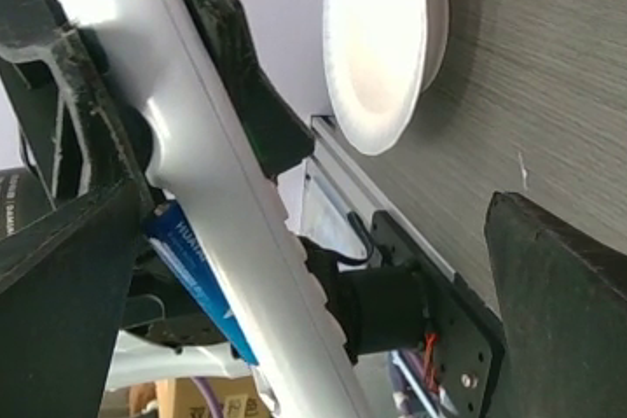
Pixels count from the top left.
### Which side of the fingers is the blue battery at pixel (168, 229) on, and how far over? Tell me briefly.
0.030 m left, roughly.

